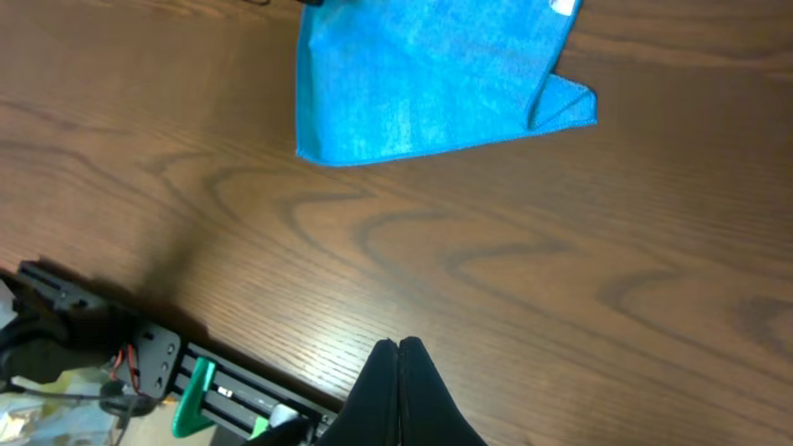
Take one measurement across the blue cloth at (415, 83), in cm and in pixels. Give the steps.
True size ≈ 29.1 cm
Edge pixels: (297, 83), (573, 83)
Size in pixels = 573 - 297 = 276 px
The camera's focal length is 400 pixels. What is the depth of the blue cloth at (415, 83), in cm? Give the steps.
Distance = focal length × true size / size in pixels = 400 × 29.1 / 276 = 42.2 cm
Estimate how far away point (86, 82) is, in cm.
59.0
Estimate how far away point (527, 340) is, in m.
0.347
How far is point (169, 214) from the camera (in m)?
0.495
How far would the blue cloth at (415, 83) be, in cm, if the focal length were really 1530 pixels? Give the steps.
Distance = focal length × true size / size in pixels = 1530 × 29.1 / 276 = 161.3 cm
